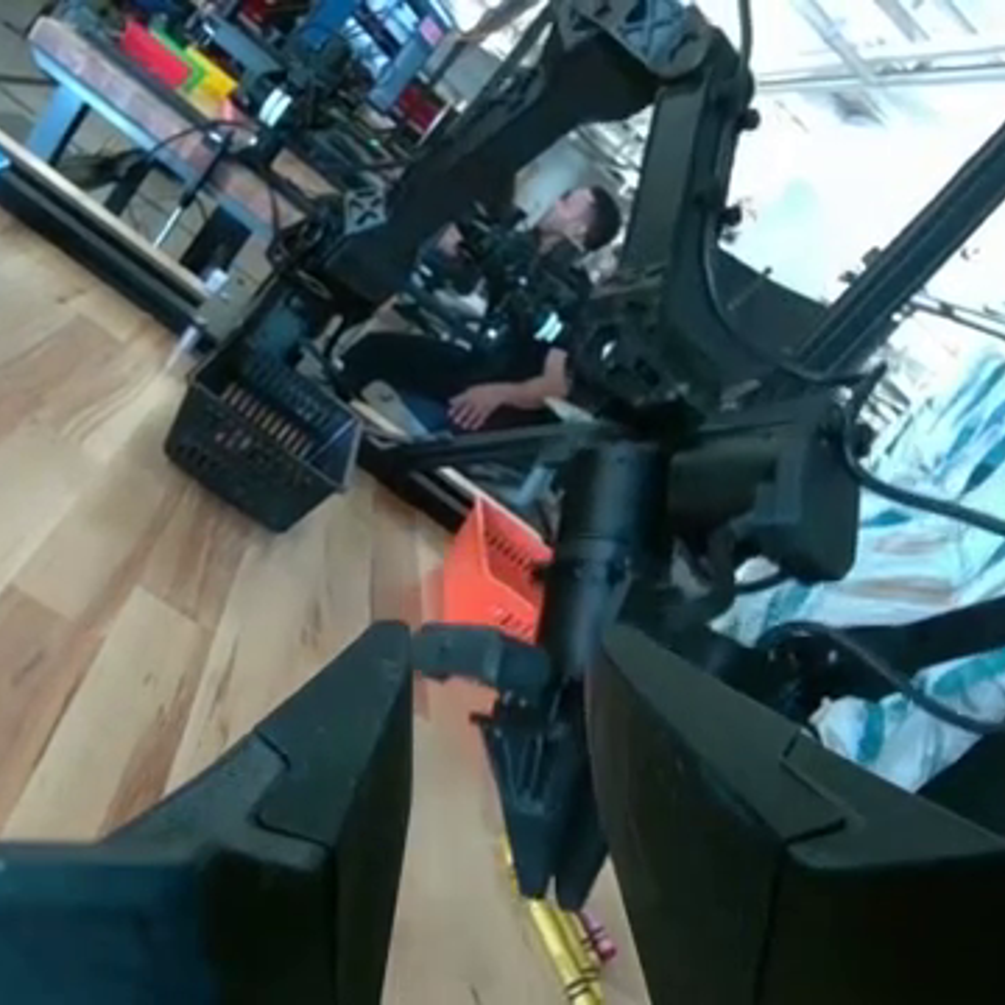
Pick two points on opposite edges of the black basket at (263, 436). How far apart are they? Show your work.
True size ≈ 10.6 cm
Opposite edges: (188, 389), (343, 489)
Apparent size = √((343 − 188)² + (489 − 389)²) = 184 px
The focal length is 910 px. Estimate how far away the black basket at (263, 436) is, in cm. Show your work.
Distance from the camera = focal length × true size ÷ apparent size = 910 × 10.6 ÷ 184 = 52.4 cm
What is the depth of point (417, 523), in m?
0.755
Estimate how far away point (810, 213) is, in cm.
386.3
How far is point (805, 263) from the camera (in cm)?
383.1
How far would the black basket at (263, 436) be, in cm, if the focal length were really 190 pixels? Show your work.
Distance from the camera = focal length × true size ÷ apparent size = 190 × 10.6 ÷ 184 = 10.9 cm
